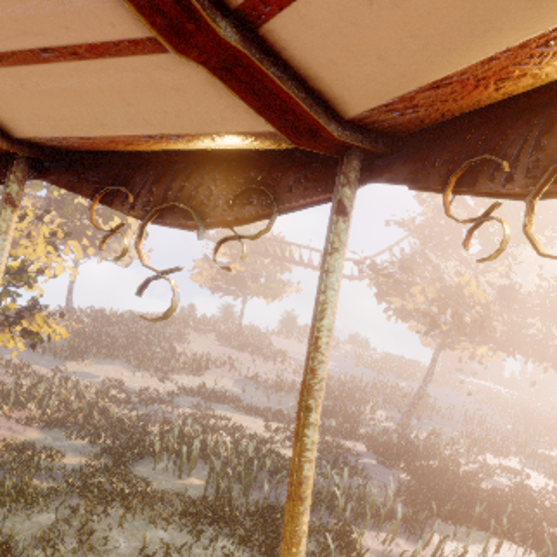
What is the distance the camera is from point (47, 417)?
1823cm

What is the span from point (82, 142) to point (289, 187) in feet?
3.69

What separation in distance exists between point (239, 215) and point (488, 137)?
123cm

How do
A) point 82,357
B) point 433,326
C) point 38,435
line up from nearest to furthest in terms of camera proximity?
1. point 38,435
2. point 433,326
3. point 82,357

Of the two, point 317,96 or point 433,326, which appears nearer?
point 317,96

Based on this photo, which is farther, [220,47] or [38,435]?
[38,435]

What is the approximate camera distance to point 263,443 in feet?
73.8

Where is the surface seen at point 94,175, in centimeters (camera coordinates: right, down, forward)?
(-105, -55, 332)

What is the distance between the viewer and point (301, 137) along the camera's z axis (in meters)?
2.32

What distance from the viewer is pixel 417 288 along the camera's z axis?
27.2 meters

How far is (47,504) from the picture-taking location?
10.0 metres

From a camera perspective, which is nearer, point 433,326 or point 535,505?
point 535,505

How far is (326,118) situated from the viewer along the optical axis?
218cm

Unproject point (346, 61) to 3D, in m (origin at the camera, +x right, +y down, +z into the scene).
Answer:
(0.22, -0.67, 1.91)

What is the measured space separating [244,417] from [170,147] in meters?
26.1

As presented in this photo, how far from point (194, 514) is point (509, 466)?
22220mm

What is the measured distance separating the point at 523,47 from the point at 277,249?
49496 millimetres

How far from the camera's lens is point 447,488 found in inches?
772

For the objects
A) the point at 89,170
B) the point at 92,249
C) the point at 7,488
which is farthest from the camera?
the point at 92,249

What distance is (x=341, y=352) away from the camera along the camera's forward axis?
64.0m

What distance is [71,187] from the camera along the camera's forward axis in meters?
3.36

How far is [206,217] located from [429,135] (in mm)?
1167

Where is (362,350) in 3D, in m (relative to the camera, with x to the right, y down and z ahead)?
(10.44, 9.36, 67.79)
